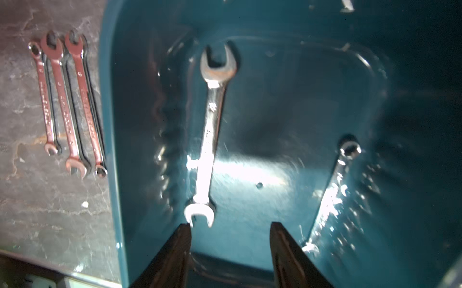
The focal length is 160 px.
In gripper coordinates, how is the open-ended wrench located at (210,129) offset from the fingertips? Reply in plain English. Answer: 1.6 cm to the left, 3.7 cm up and 6.1 cm forward in the hand's frame.
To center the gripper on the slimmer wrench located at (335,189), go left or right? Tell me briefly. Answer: That's right.
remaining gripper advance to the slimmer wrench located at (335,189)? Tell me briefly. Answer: 4.1 cm along the approach axis.
